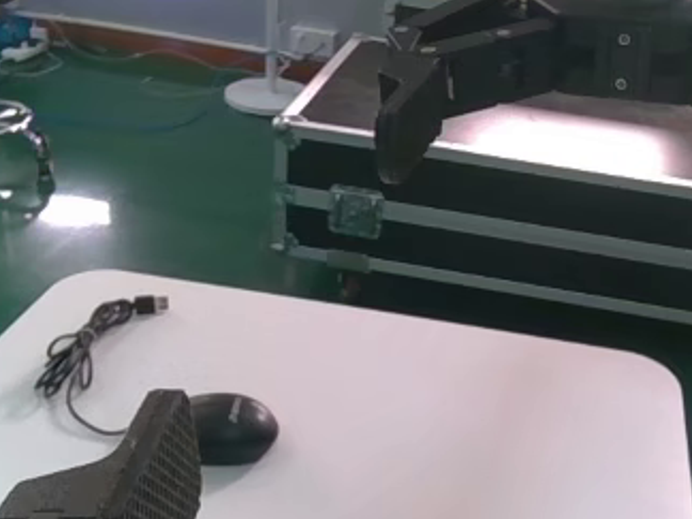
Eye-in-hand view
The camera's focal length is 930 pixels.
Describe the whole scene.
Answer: A black wired computer mouse with its cable bundled up sits on a white table with rounded corners. Black gripper parts show at the lower left and upper right. Behind the table are a green floor and a large black case with metal edging.
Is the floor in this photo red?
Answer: No, the floor is green.
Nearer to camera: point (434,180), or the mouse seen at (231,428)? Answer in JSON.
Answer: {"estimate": "mouse seen at (231,428)"}
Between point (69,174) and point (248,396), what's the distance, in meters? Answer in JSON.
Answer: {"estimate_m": 2.13}
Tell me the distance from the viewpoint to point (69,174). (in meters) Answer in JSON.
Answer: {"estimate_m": 2.63}
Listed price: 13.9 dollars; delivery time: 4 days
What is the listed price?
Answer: 13.9 dollars
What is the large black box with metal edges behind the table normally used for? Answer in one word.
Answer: Storage
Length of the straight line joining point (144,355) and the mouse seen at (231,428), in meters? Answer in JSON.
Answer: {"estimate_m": 0.15}
